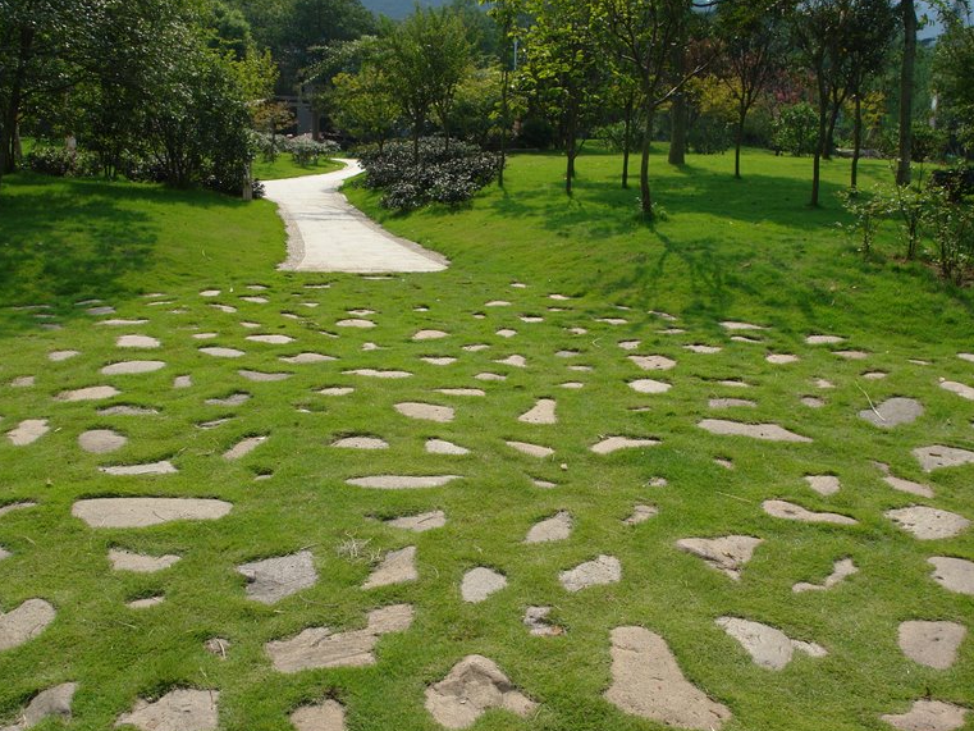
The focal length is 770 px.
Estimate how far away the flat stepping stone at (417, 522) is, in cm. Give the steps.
Opposite edges: (387, 524), (444, 513)
True size ≈ 28.8 cm
Size in the image = √((444 - 387)² + (524 - 513)²) = 58 px
Distance = focal length × true size / size in the image = 770 × 28.8 / 58 = 382.3 cm
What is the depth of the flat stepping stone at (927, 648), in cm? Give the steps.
Opposite edges: (897, 639), (964, 639)
True size ≈ 26.1 cm
Size in the image = 964 - 897 = 67 px
Distance = focal length × true size / size in the image = 770 × 26.1 / 67 = 300.0 cm
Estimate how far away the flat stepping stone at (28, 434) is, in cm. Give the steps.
Opposite edges: (11, 443), (47, 421)
True size ≈ 26.6 cm
Size in the image = √((47 - 11)² + (443 - 421)²) = 42 px
Distance = focal length × true size / size in the image = 770 × 26.6 / 42 = 487.7 cm
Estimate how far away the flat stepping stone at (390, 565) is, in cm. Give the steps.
Opposite edges: (362, 585), (417, 573)
True size ≈ 24.8 cm
Size in the image = √((417 - 362)² + (585 - 573)²) = 56 px
Distance = focal length × true size / size in the image = 770 × 24.8 / 56 = 341.0 cm
